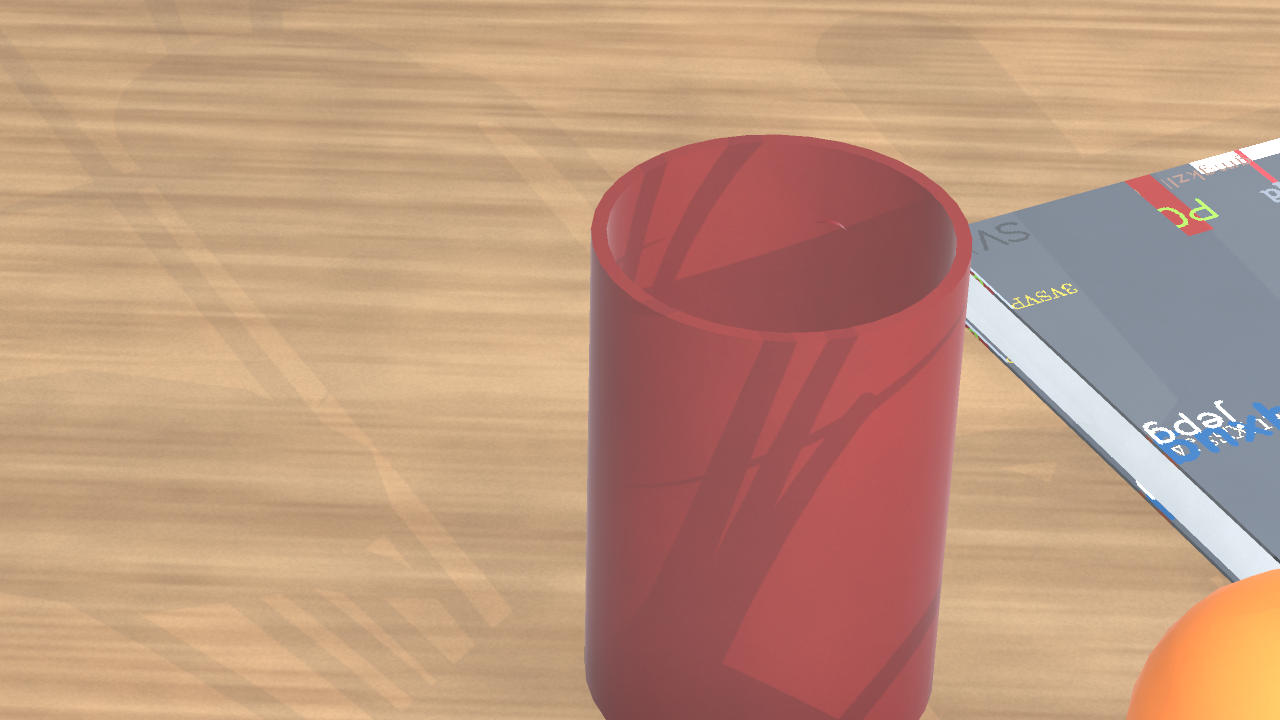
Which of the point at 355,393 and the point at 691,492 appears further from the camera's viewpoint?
the point at 355,393

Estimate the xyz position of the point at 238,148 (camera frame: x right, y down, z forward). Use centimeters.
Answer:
(-10.4, -5.5, 88.3)

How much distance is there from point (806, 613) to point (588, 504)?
0.053 meters

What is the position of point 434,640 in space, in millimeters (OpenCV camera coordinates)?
(-43, 59, 722)

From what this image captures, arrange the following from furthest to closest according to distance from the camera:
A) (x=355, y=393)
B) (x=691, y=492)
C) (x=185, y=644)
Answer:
1. (x=355, y=393)
2. (x=185, y=644)
3. (x=691, y=492)

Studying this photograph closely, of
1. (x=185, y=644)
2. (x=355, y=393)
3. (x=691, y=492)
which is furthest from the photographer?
(x=355, y=393)

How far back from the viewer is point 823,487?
64.6 cm

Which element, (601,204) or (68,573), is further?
(68,573)

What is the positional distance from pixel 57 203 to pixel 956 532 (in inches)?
9.93

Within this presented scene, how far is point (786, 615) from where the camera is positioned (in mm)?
663

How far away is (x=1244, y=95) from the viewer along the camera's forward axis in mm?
916

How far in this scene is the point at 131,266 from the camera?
2.746 feet

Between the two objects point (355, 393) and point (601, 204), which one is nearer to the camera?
point (601, 204)

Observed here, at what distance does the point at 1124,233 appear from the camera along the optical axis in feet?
2.716

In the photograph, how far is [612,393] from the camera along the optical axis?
25.80 inches

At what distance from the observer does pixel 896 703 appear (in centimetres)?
69.1

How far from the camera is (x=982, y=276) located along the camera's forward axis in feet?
2.661

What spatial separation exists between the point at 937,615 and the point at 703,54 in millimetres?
270

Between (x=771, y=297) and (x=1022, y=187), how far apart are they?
18.8 centimetres

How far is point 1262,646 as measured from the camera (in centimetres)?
62.4

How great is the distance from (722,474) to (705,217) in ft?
0.221

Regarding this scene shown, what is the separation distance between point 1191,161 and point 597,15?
6.73 inches

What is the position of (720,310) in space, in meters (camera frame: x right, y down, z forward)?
(0.017, -0.010, 0.705)
